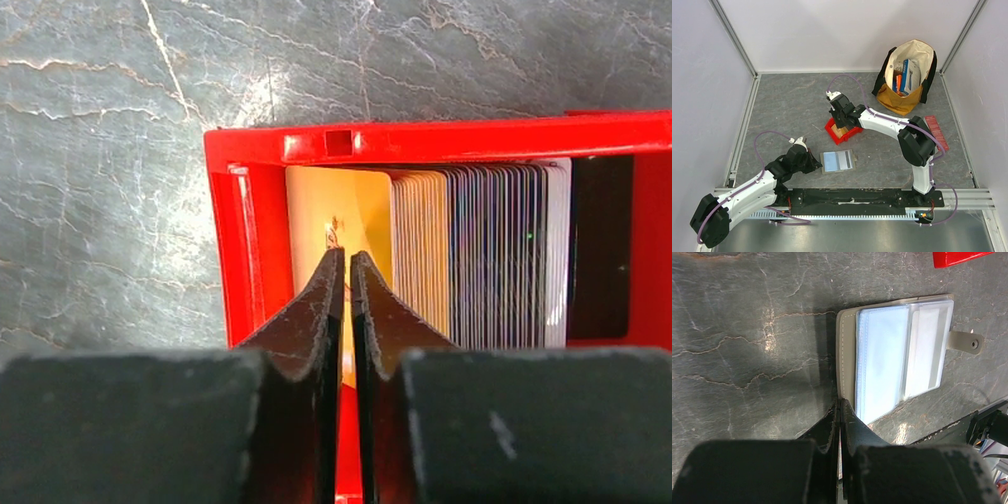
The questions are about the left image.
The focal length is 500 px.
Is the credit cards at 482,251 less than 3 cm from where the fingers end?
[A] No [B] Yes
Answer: [A] No
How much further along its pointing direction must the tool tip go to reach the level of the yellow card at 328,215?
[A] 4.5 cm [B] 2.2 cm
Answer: [B] 2.2 cm
